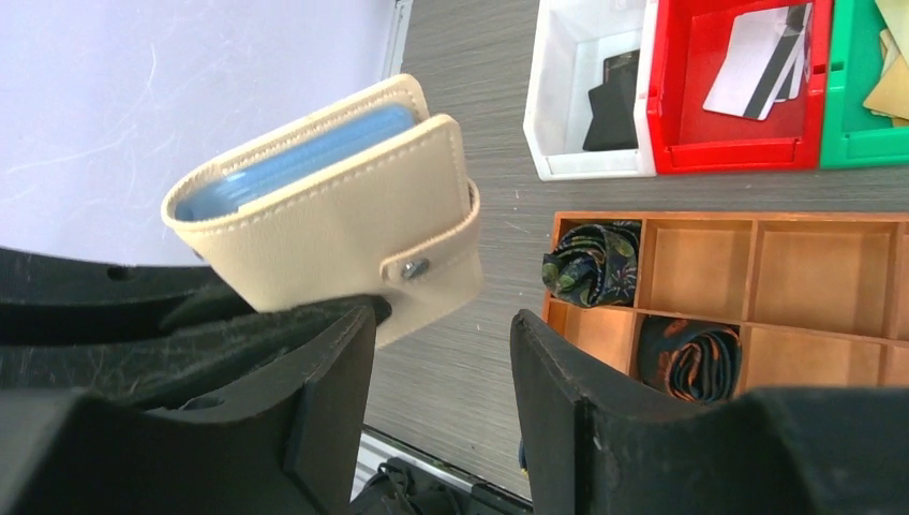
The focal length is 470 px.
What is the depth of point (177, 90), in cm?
56.0
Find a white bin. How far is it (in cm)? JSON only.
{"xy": [589, 29], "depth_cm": 50.3}
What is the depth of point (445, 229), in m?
0.15
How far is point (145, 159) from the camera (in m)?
0.54
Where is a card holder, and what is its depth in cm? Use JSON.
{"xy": [364, 227], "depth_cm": 13.4}
